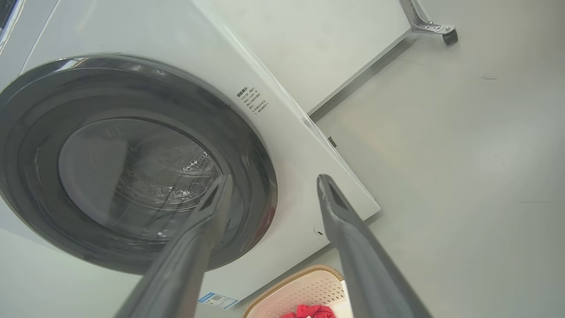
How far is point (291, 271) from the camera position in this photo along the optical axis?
63.7cm

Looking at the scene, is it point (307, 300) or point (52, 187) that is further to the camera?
point (307, 300)

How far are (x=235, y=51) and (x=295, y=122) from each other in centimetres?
14.6

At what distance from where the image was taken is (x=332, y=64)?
92.2 centimetres

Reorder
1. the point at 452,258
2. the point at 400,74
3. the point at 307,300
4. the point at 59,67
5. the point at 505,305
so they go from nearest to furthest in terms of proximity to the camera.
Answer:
1. the point at 59,67
2. the point at 505,305
3. the point at 452,258
4. the point at 307,300
5. the point at 400,74

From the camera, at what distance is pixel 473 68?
0.649m

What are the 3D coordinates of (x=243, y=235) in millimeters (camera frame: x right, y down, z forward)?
(-85, 130, 480)

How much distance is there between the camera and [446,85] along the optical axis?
0.686 meters

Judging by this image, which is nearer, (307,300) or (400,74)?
(307,300)

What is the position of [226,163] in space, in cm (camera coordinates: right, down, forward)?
(-10.1, -2.3, 39.6)

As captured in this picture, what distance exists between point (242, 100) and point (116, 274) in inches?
23.13

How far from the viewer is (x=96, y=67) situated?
0.914ft

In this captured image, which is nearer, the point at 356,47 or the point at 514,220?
the point at 514,220

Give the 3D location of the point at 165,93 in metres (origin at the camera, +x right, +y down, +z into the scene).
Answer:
(-0.170, -0.120, 0.314)

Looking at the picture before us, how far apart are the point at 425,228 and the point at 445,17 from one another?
991 millimetres

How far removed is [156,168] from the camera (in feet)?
1.481

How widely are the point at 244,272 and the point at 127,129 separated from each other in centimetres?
44.5

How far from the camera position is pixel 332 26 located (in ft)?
2.775

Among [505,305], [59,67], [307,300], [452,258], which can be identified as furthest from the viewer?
[307,300]

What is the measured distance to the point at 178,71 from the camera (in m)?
0.309

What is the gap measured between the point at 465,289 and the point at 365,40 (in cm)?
92.0

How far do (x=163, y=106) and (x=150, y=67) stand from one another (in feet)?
0.177

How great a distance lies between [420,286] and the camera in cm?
43.0
